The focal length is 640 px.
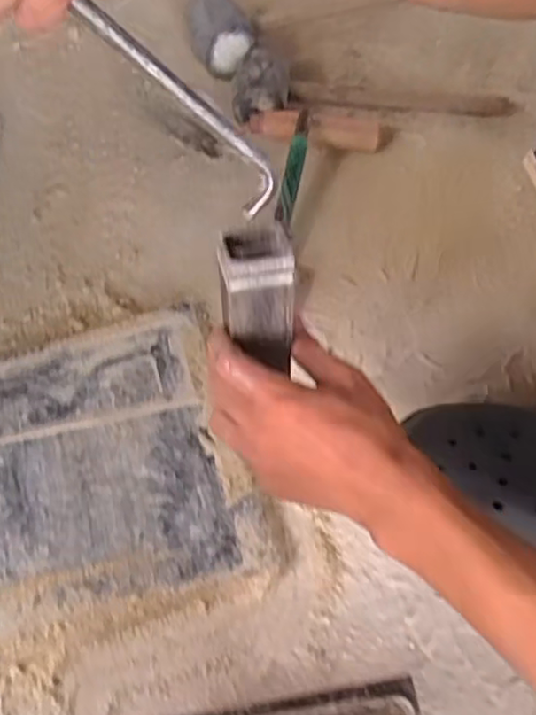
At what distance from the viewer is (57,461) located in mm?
537

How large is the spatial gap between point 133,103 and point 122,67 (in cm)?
4.6

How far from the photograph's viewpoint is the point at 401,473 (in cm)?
35.8

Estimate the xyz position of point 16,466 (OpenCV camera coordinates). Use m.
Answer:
(-0.218, 0.093, 0.532)

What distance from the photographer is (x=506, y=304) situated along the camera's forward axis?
62.8 centimetres

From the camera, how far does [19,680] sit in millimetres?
485

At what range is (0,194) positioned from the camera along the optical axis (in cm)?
65.1

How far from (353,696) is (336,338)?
0.310 metres

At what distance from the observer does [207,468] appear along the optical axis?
54.4 centimetres

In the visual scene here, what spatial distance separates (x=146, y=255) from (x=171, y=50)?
0.884 ft

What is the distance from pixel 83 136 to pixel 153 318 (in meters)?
0.251

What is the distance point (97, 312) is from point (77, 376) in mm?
71

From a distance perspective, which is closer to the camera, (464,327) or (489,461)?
(489,461)

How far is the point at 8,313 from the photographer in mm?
601

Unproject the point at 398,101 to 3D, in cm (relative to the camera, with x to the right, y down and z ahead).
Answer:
(13.9, -28.3, 72.6)

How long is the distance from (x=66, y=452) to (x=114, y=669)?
177 mm

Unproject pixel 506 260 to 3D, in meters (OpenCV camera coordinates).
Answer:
(0.226, -0.095, 0.651)

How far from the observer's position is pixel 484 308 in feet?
2.056

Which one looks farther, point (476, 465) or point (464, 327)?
point (464, 327)

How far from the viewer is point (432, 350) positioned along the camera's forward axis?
0.606 m

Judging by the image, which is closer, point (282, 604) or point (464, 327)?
point (282, 604)
